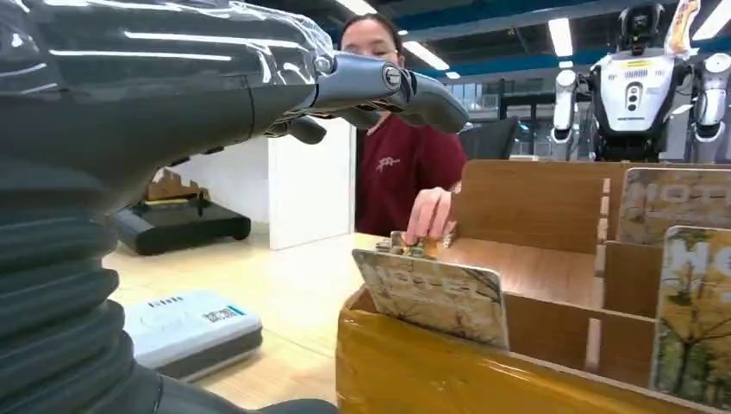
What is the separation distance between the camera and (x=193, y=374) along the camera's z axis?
0.200 metres

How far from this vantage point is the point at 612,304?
0.515 feet

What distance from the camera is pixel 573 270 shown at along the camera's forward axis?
200 mm
